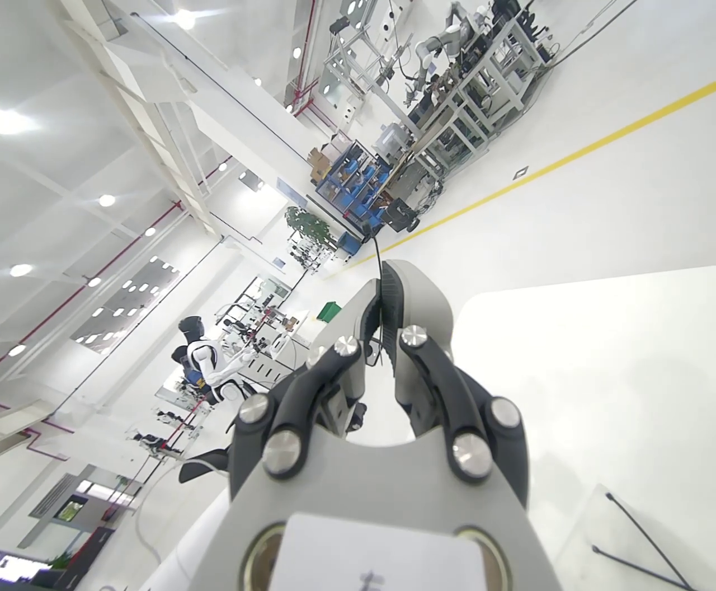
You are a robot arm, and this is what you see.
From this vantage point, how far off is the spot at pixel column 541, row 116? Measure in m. Roughly 2.658 m.
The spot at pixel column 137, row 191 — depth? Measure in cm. Roughly 520.1 cm.
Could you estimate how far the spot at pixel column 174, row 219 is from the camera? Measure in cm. Roughly 632.0 cm.
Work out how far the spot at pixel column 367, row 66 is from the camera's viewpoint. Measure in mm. Roughly 3765 mm.
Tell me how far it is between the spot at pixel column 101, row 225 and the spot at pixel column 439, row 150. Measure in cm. Roughly 652.0 cm.
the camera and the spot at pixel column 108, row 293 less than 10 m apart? Yes.
